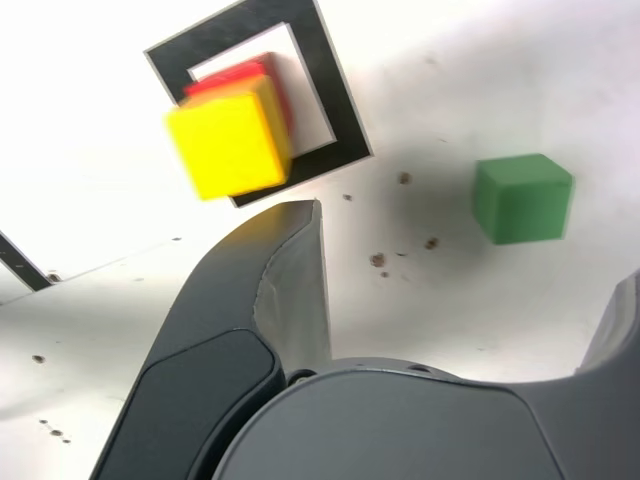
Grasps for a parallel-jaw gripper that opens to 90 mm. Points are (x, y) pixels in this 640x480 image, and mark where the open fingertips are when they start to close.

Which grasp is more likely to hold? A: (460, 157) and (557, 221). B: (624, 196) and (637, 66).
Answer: A

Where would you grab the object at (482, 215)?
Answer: [[457, 237], [573, 138]]

